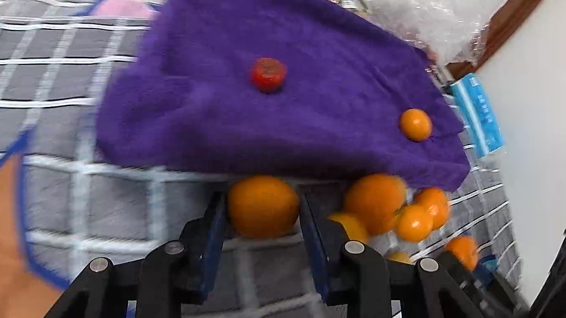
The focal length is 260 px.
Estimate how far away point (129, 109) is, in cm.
9.2
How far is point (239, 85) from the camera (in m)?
0.174
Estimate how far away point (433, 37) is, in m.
0.415
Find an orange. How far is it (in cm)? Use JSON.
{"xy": [263, 205], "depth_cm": 9.9}
